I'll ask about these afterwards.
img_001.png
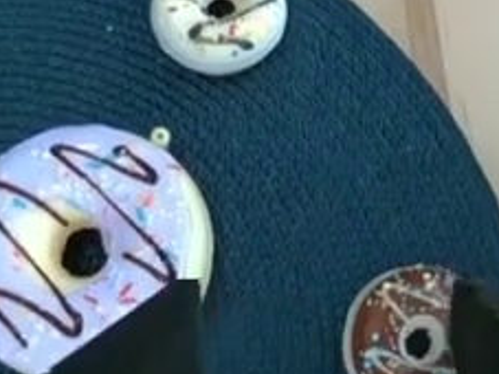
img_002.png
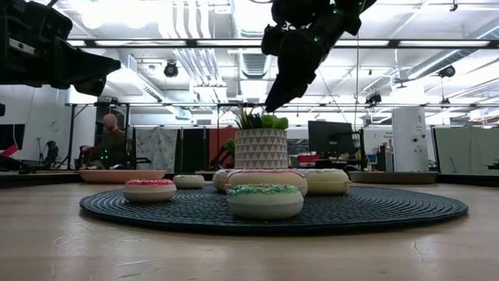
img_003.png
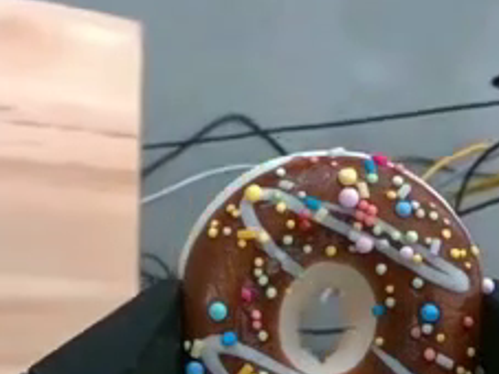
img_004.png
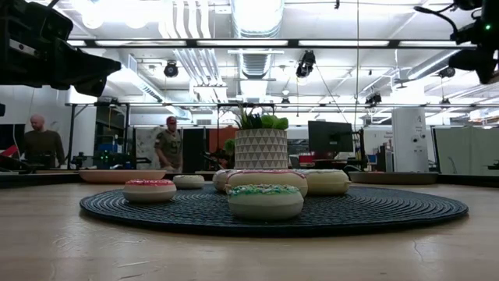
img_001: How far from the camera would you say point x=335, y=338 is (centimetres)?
Around 23.7 centimeters.

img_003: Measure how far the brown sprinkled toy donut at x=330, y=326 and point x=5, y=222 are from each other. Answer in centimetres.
Close to 26.3 centimeters.

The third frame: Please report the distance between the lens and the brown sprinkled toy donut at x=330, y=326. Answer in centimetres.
About 10.1 centimeters.

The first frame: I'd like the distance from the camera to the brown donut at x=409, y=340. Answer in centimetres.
It's 22.0 centimeters away.

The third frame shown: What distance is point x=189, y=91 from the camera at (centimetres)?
I'd say 141.1 centimeters.

